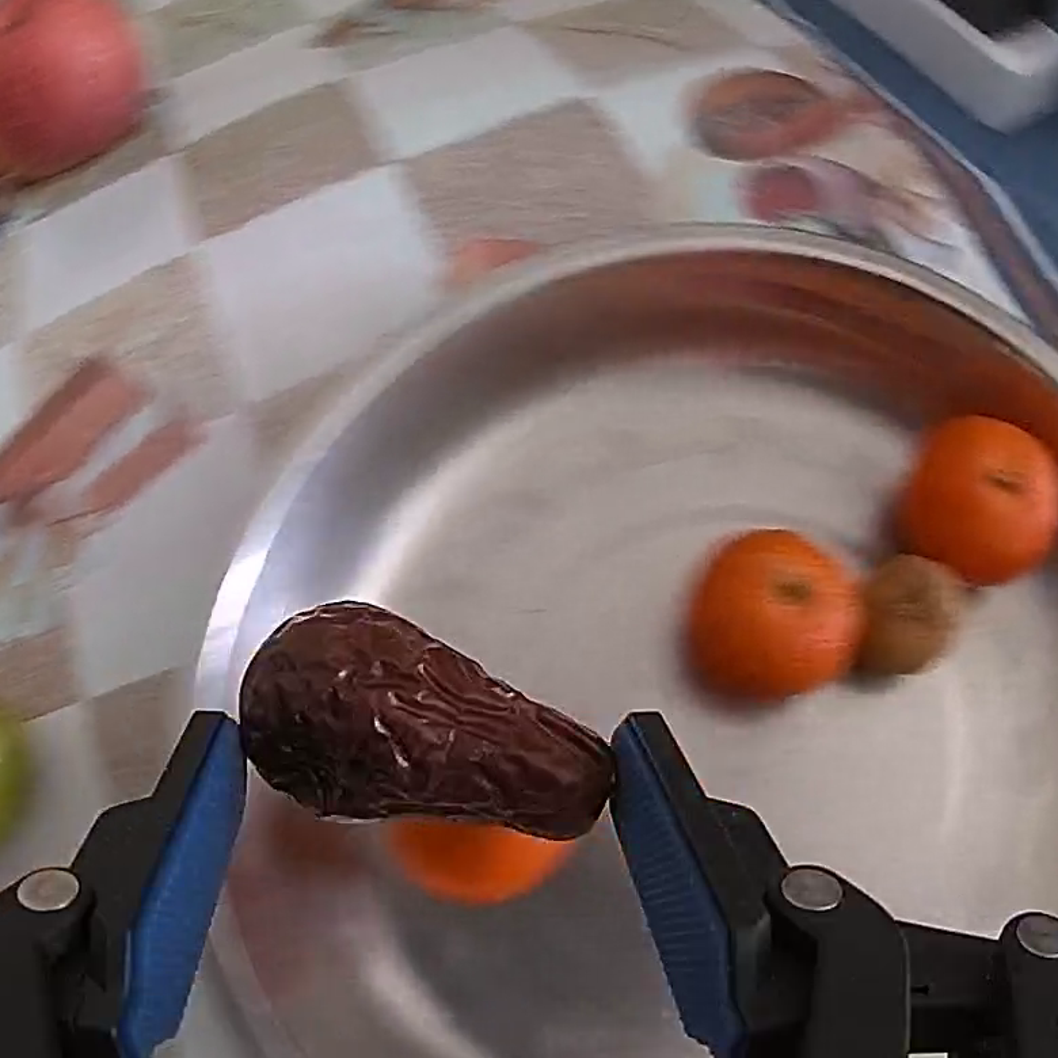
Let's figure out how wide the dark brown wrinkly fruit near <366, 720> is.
Approx. 27 mm
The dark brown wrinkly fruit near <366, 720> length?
Approx. 53 mm
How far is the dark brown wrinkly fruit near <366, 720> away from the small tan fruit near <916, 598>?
Approx. 118 mm
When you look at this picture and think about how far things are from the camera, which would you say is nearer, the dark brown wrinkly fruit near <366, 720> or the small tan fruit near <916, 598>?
The dark brown wrinkly fruit
